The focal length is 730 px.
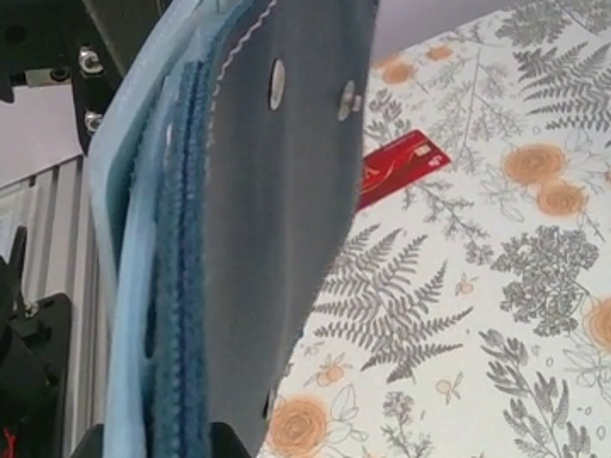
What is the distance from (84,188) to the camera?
0.716 meters

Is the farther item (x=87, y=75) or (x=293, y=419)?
(x=293, y=419)

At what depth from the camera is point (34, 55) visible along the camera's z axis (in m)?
0.175

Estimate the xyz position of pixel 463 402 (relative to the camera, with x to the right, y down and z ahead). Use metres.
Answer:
(0.086, 0.097, 0.442)

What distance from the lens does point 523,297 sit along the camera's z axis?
0.480 meters

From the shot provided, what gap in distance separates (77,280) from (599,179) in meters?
0.408

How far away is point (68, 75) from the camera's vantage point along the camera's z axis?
0.181m

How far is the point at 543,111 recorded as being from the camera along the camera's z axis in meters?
0.588

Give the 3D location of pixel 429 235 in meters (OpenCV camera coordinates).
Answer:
(0.083, 0.004, 0.538)

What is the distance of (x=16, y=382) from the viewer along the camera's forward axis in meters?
0.488

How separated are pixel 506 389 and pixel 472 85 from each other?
284 mm

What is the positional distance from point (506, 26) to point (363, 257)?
274 millimetres

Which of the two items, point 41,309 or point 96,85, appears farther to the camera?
point 41,309

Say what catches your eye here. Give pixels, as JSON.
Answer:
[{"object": "card holder", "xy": [281, 128]}]

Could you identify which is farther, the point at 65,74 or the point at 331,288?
the point at 331,288

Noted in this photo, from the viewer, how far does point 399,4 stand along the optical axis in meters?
0.720

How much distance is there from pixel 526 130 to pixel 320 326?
216 mm

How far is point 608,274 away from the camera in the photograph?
473 mm
